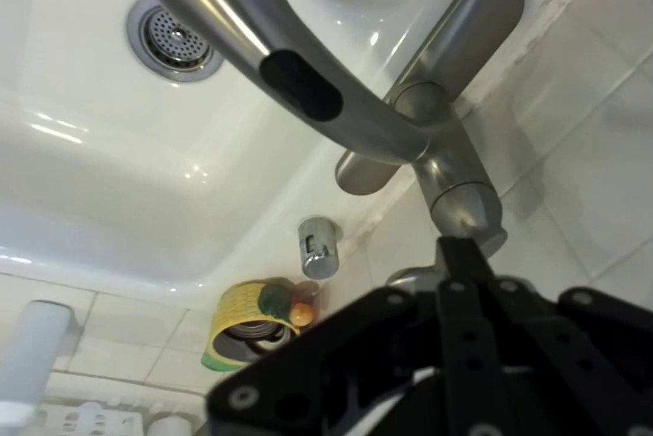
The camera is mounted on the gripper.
| the metal cap size along longest axis | 8 cm |
| farther from viewpoint the metal cap vs the yellow holder | the yellow holder |
| the metal cap breadth | 4 cm |
